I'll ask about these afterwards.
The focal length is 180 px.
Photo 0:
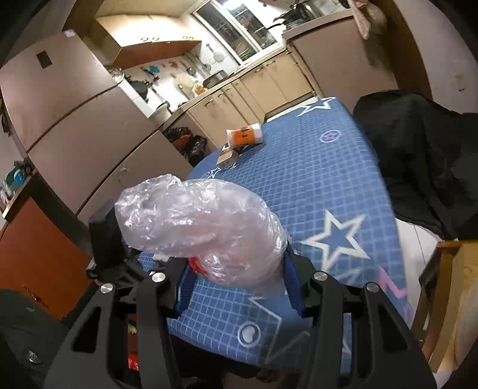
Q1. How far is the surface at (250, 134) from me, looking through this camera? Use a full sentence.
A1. The scene depth at the surface at (250, 134) is 0.436 metres.

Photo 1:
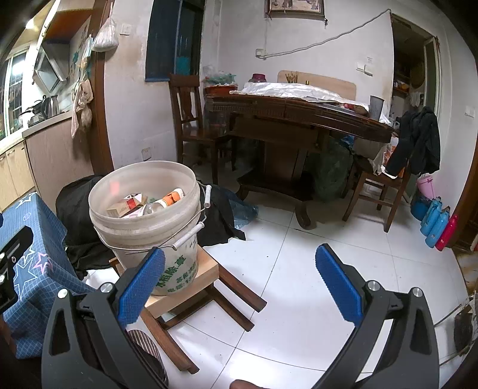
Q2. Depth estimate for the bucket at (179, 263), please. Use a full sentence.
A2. Measured from the camera, the bucket at (179, 263) is 0.342 metres away.

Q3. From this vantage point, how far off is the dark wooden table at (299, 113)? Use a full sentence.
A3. The camera is separated from the dark wooden table at (299, 113) by 0.547 metres.

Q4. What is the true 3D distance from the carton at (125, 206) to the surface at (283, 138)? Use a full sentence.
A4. Taking depth into account, the carton at (125, 206) and the surface at (283, 138) are 0.640 metres apart.

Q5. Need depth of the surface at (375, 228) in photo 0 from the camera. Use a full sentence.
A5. The range from the camera to the surface at (375, 228) in photo 0 is 0.138 metres.

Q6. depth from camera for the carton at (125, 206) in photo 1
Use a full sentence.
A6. The depth of the carton at (125, 206) in photo 1 is 0.356 metres.

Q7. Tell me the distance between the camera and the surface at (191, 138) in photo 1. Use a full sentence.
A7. The surface at (191, 138) in photo 1 sits 1.374 metres from the camera.

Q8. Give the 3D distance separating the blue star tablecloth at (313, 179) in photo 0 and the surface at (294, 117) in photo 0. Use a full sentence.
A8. The actual distance between the blue star tablecloth at (313, 179) in photo 0 and the surface at (294, 117) in photo 0 is close to 0.292 metres.

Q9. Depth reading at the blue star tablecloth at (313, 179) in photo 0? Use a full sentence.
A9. The distance from the camera to the blue star tablecloth at (313, 179) in photo 0 is 0.242 metres.

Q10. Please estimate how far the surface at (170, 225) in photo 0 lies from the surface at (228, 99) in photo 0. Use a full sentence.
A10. The surface at (228, 99) in photo 0 lies at a distance from the surface at (170, 225) in photo 0 of about 1.862 metres.

